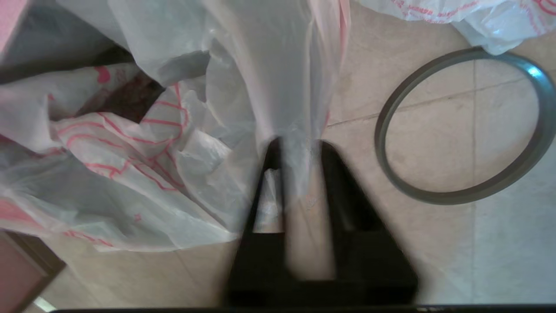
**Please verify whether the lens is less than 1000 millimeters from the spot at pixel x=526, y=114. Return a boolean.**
True

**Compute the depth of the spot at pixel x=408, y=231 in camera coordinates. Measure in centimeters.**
Approx. 55.3 centimeters.

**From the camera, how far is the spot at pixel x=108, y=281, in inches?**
Approx. 26.0 inches.

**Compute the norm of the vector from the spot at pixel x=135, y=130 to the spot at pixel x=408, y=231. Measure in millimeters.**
Approx. 533 millimeters.

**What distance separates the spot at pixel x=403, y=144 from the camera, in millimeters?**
Approx. 467 millimeters.

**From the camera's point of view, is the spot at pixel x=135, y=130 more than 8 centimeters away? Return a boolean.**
True

